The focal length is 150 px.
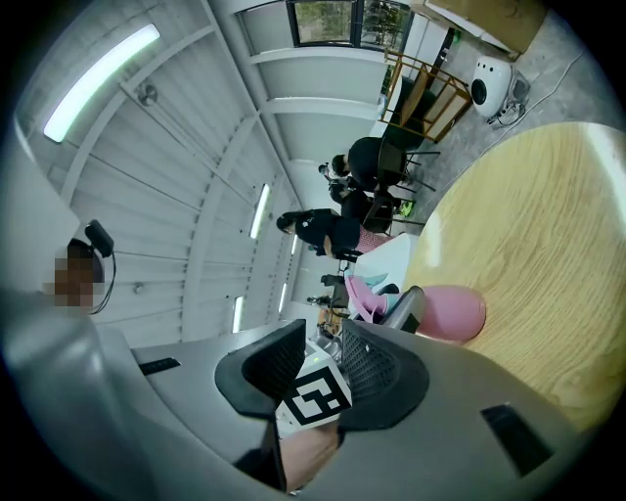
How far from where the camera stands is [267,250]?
3.687 meters

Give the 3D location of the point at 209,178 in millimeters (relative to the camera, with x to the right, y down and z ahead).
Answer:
(-1519, -983, 1697)

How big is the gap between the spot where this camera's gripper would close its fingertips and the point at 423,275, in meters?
0.327

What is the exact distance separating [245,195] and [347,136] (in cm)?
227.1

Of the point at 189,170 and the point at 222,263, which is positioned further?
the point at 222,263

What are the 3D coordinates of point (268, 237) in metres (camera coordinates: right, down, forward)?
(-1.251, -0.281, 3.645)

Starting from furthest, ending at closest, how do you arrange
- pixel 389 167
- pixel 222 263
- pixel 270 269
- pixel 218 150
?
pixel 270 269 > pixel 222 263 > pixel 218 150 > pixel 389 167

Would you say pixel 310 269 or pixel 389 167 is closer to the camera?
pixel 389 167

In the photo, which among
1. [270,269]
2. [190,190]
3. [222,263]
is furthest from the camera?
[270,269]

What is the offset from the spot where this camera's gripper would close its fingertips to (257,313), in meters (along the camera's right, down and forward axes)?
(-1.598, 1.698, 3.506)

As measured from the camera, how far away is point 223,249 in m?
2.283

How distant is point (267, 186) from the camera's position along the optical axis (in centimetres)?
271.5

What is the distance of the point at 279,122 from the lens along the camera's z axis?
233.9 centimetres

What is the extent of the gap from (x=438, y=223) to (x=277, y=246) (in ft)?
12.994

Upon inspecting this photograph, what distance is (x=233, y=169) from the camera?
6.847ft

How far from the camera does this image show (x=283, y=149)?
9.687ft

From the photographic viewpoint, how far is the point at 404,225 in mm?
1735

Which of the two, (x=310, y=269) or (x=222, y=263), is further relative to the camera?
(x=310, y=269)

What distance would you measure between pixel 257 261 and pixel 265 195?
1585mm

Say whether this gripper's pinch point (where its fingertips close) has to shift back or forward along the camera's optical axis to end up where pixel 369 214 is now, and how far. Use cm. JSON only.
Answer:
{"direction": "forward", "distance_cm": 130.2}

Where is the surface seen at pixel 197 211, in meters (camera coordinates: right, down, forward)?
(-1.619, -0.490, 1.633)

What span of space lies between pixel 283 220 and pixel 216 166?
5.158 feet

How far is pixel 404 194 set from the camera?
6.169 feet

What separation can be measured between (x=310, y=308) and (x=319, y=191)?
343.8cm

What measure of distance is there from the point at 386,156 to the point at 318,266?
130.33 inches

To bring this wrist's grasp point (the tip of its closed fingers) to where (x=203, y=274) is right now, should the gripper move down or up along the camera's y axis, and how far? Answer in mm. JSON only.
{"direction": "down", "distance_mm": 345}

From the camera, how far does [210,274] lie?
205.5cm
